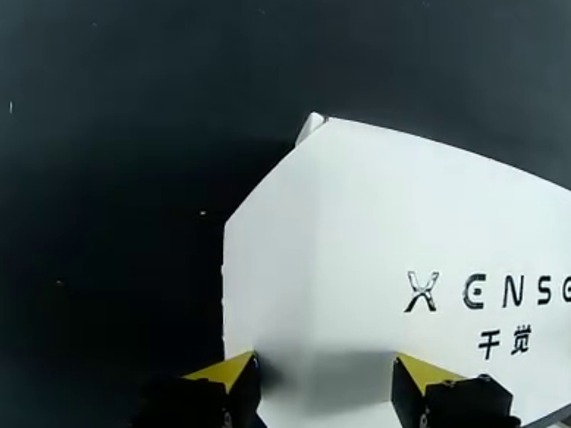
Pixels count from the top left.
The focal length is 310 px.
Query: how far away is pixel (313, 208) from pixel (307, 235)
(Unit: mm) No need to be exact.
Result: 9
Query: Pixel (491, 47) is how far from the camera in mm? No need to be exact.
Result: 172
Query: How much distance lies between pixel (491, 47) and pixel (326, 329), point to point in mm? No need to be exact.
Result: 231
Query: Find how much deeper pixel (119, 285) is than pixel (313, 208) in this image. (Unit: mm) No need to be exact.
Result: 31
Query: Give me the range from the camera to pixel (555, 377). (Unit: mm) No need to be exact.
Result: 110
Query: At what distance from the camera does pixel (307, 235) appear in mm? No need to be exact.
Result: 99
Query: how far apart pixel (555, 377) and pixel (498, 334)
(Unit: mm) No need to be exact.
Result: 78
